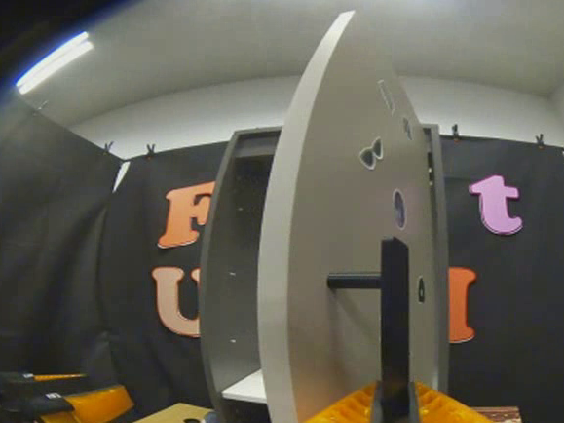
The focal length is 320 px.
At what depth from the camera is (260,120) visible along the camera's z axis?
2319mm

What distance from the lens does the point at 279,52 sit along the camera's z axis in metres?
2.220

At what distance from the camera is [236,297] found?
0.672m

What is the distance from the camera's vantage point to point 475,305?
0.760 metres

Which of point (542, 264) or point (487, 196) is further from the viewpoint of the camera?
point (487, 196)

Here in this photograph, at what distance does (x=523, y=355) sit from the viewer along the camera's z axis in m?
0.626

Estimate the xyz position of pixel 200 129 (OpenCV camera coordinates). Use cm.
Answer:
(-69.4, -74.5, 237.0)

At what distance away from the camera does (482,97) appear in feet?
6.928

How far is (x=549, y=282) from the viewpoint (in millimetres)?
688

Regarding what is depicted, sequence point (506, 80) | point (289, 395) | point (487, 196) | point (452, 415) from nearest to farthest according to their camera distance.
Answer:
1. point (452, 415)
2. point (289, 395)
3. point (487, 196)
4. point (506, 80)

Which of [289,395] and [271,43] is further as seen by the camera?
[271,43]

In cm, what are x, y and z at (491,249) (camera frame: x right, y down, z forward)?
(66.2, 12.0, 82.0)

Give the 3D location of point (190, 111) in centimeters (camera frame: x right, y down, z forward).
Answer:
(-83.7, -95.9, 245.9)

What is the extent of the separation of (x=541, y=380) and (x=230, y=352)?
0.924 m

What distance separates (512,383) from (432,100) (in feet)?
7.787

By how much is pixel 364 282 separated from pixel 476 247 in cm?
92.0

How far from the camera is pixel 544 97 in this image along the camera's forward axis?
6.419 feet

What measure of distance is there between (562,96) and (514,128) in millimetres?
712

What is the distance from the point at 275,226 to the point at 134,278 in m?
1.155

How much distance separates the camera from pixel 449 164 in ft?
3.346

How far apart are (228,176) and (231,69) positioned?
7.324 ft

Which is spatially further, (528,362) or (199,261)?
(199,261)

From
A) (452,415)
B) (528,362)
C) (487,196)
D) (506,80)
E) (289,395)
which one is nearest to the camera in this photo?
(452,415)
